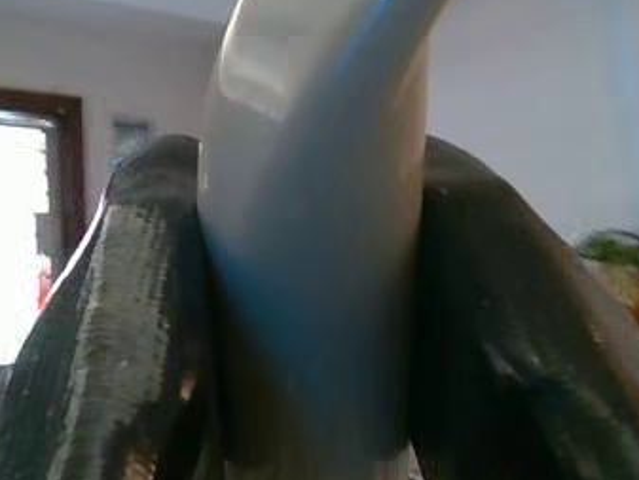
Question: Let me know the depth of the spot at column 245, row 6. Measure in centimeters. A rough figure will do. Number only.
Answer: 7

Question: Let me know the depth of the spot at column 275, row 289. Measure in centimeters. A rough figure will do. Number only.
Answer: 7

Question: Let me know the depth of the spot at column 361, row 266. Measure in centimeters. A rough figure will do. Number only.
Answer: 7

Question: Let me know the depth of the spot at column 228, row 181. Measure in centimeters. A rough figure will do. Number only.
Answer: 7

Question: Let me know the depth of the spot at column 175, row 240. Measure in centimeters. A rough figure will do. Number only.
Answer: 7

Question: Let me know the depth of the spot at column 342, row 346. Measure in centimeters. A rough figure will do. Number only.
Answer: 7

